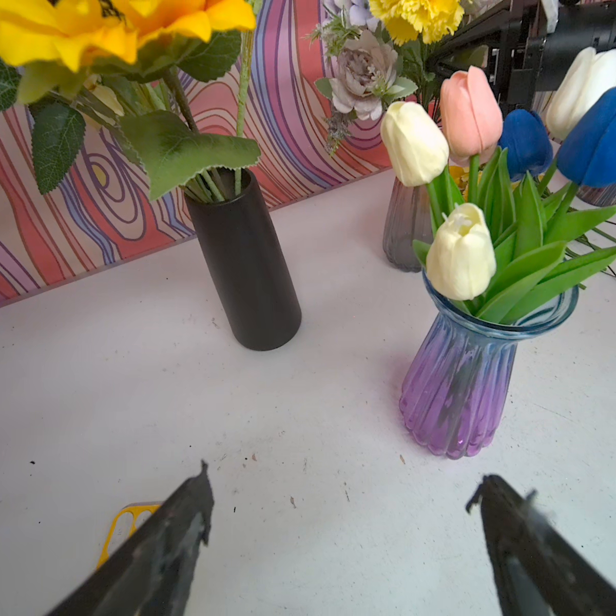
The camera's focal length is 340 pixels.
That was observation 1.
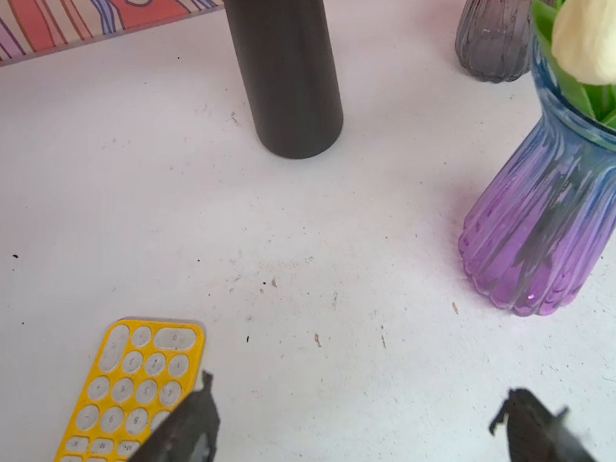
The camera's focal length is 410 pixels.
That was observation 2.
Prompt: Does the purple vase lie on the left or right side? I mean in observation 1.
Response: Right.

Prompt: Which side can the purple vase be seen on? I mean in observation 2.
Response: Right.

